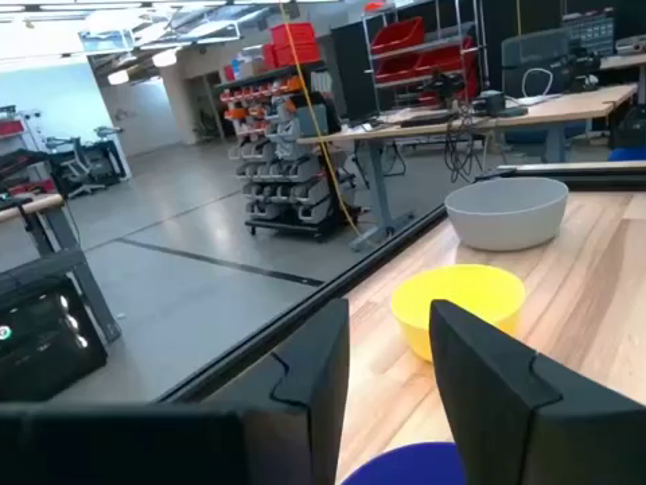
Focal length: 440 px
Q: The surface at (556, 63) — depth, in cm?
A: approximately 243 centimetres
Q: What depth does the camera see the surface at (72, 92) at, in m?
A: approximately 5.52 metres
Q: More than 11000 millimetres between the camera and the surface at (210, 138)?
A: no
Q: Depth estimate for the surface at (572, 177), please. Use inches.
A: approximately 28 inches
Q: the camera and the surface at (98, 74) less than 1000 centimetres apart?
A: yes
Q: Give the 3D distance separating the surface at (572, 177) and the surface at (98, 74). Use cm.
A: approximately 624 centimetres
